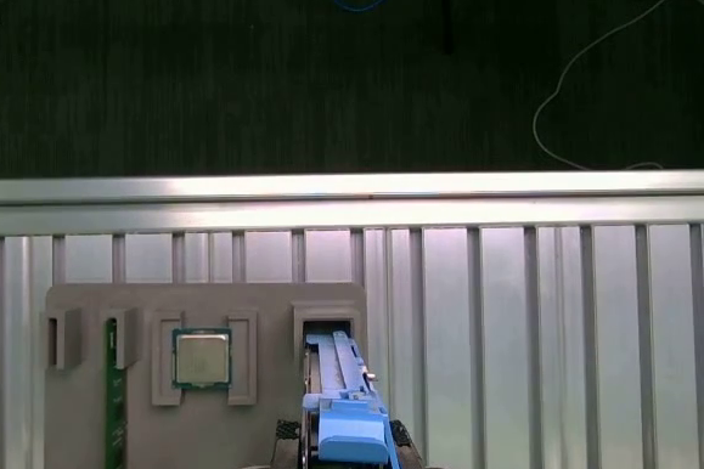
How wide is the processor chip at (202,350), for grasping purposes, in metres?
0.034 metres
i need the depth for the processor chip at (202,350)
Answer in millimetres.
296 millimetres
